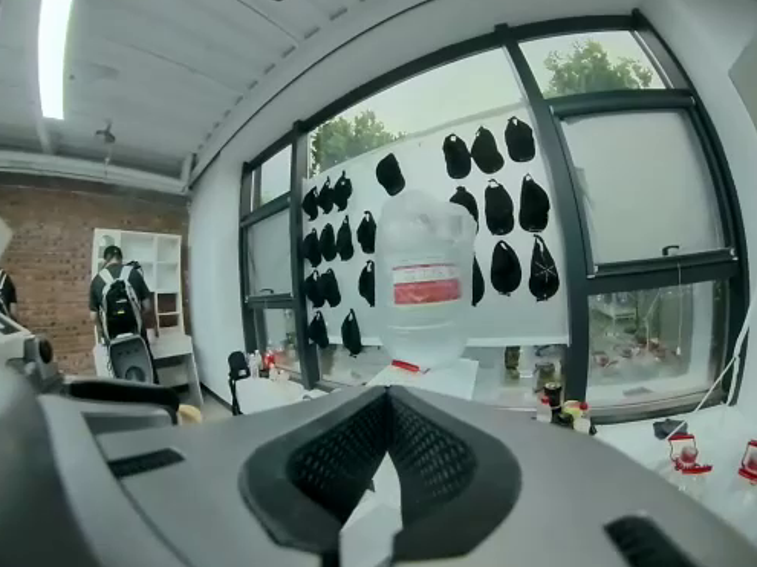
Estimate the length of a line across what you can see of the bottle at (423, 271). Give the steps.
Actual span ~ 45.1 cm
Edges: (418, 365), (428, 196)
Span in the image = sqrt((428 - 418)**2 + (365 - 196)**2) = 169 px
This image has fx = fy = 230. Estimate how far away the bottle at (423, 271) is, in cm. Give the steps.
Distance = focal length * actual span / span in the image = 230 * 45.1 / 169 = 61.4 cm
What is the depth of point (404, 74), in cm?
126.2
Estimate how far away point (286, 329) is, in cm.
183.8
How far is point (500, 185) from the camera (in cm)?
101.5
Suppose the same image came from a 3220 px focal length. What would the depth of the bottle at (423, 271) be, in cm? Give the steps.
Distance = focal length * actual span / span in the image = 3220 * 45.1 / 169 = 859.3 cm
